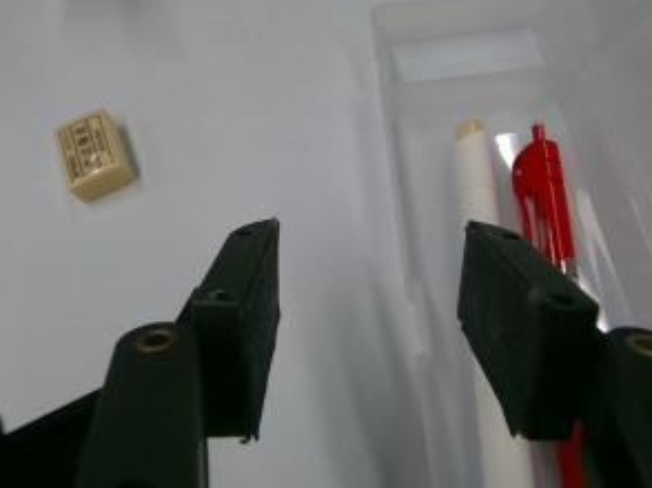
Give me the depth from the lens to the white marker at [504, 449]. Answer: 12.9 cm
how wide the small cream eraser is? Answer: 2.3 cm
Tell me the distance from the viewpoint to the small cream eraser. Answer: 18.5 cm
